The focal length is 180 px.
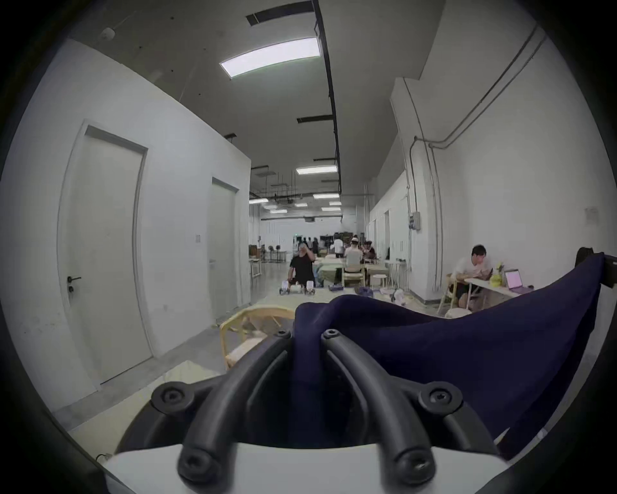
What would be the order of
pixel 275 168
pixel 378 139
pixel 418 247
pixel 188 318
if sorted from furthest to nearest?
pixel 275 168 → pixel 378 139 → pixel 418 247 → pixel 188 318

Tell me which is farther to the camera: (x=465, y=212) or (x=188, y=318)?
(x=465, y=212)

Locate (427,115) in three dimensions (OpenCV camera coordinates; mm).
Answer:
(2612, -2911, 2780)

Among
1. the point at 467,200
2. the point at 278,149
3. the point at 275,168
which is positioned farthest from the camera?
the point at 275,168

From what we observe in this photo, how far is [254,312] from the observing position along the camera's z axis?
1413 mm

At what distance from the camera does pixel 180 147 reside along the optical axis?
5.505ft

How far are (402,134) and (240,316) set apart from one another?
16.351ft

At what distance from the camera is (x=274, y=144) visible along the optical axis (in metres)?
6.371

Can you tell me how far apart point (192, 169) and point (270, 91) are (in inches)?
134.81

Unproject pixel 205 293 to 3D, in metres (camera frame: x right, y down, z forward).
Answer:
(-1.488, 0.665, 2.323)

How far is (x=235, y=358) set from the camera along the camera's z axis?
42.03 inches

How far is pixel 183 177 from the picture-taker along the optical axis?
1830 millimetres

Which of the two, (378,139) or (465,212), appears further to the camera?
(378,139)

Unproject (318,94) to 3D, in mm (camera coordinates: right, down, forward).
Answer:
(249, -4068, 3741)

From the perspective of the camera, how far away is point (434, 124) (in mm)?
2748

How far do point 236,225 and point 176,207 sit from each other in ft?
4.844

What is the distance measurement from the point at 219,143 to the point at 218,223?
1.328 metres

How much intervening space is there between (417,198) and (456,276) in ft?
6.328

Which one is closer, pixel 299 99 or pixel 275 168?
pixel 299 99

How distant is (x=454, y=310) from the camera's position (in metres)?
1.604

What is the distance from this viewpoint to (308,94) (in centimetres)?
371.9

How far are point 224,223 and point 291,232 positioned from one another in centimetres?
462.1

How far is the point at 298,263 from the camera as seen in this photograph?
3.281 meters
